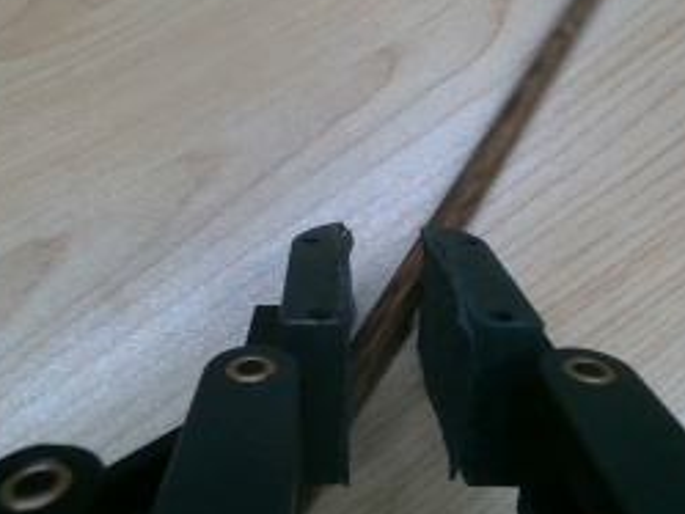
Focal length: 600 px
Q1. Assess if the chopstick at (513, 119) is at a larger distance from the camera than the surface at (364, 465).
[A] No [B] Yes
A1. B

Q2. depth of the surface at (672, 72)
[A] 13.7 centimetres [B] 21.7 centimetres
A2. A

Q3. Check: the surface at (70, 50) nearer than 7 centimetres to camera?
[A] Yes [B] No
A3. B

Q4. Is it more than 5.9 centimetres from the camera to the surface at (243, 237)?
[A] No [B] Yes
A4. B

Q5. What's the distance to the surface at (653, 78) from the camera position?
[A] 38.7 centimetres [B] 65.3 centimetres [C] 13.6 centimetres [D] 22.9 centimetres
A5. C

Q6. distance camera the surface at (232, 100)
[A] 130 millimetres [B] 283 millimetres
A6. A

